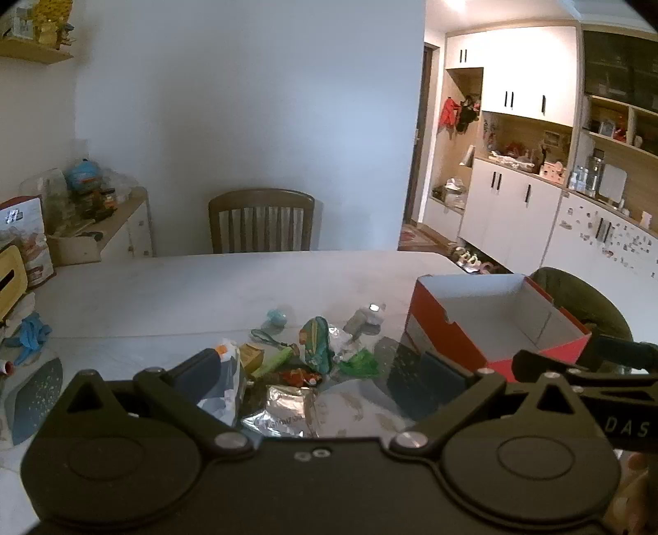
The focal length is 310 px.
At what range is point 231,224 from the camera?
1.26m

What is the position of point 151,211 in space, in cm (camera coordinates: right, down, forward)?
(-77.9, -31.6, 121.1)

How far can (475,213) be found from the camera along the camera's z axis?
2497 mm

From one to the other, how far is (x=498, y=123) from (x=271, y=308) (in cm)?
283.4

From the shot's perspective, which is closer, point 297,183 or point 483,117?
point 297,183

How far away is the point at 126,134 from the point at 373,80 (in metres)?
1.13

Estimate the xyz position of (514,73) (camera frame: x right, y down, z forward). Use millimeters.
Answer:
(1537, -1674, 1681)

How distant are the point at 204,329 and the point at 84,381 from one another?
0.45 m

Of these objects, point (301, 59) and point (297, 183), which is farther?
point (297, 183)

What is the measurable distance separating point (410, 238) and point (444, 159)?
0.98 m

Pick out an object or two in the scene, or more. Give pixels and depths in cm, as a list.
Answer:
- green tube (273,359): 43.3 cm
- green wrapper (360,364): 44.8 cm
- silver foil packet (283,411): 33.1 cm
- white table (164,296): 56.8 cm
- open red box (448,341): 40.1 cm
- wooden chair (261,222): 131.8 cm

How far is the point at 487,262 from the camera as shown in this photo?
8.060 ft

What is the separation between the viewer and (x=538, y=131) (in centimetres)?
193.2

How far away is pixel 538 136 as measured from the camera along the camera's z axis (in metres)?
1.94

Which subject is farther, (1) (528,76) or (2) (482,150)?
(2) (482,150)

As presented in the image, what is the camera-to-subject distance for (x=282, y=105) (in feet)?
3.79

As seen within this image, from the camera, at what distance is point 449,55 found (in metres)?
2.32

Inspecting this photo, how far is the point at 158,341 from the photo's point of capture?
0.46 metres
